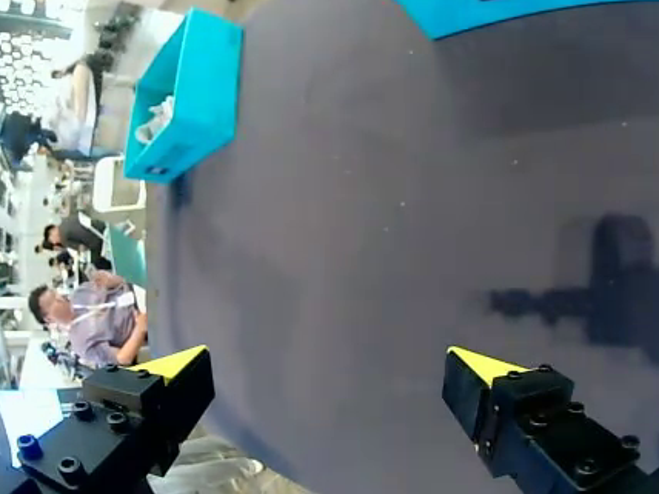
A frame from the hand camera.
- distance camera to pixel column 288, row 45: 49.5 cm
- pixel column 145, row 50 depth value: 403.4 cm
- distance camera to pixel column 133, row 54: 448.8 cm
- pixel column 77, row 65 z-depth: 37.9 cm
- depth reading for pixel column 313, row 233: 44.4 cm
